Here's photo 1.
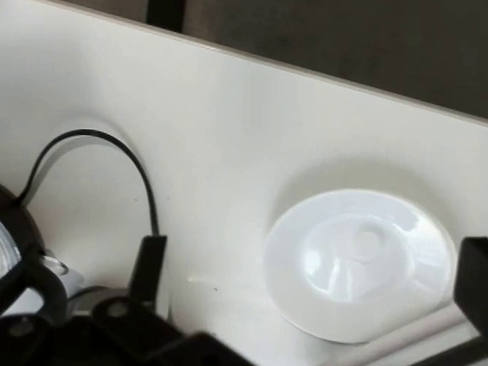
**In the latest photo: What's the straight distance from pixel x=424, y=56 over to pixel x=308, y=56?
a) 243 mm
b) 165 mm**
a

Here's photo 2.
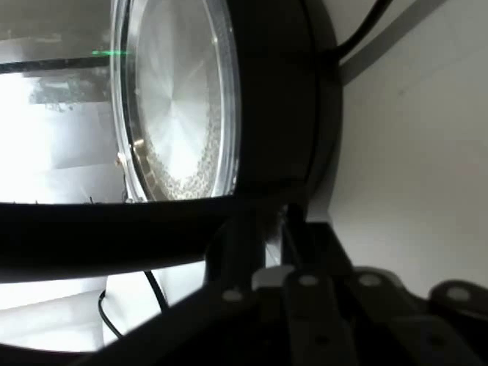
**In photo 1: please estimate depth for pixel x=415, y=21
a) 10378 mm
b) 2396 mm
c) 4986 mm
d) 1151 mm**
d

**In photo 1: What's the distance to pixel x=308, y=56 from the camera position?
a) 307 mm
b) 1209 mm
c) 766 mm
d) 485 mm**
b

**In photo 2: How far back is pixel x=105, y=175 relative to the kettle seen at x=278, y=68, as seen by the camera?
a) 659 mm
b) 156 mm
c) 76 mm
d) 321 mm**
a

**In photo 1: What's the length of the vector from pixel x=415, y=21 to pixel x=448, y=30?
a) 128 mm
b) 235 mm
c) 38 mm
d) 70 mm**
d

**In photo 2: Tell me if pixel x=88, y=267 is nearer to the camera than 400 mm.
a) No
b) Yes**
b

